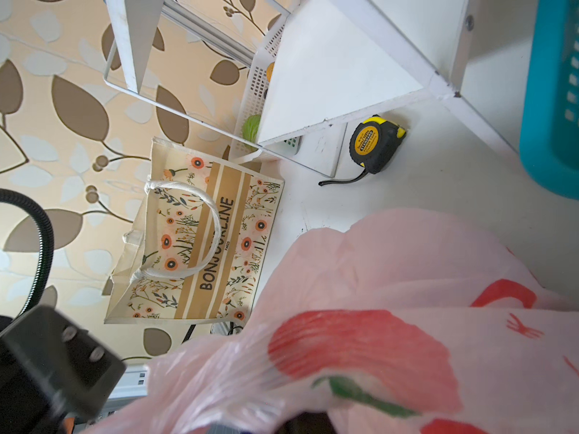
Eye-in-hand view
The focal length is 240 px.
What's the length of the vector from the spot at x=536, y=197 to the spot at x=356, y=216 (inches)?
It comes to 8.1 inches.
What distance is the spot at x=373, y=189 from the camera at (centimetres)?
That's 36.9 centimetres.
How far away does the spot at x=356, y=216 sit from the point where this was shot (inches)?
It's 15.3 inches away.
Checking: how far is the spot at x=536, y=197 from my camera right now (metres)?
The spot at x=536, y=197 sits about 0.214 metres away.
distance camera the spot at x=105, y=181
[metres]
Somewhere near 0.642 metres.
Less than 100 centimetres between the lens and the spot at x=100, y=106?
yes
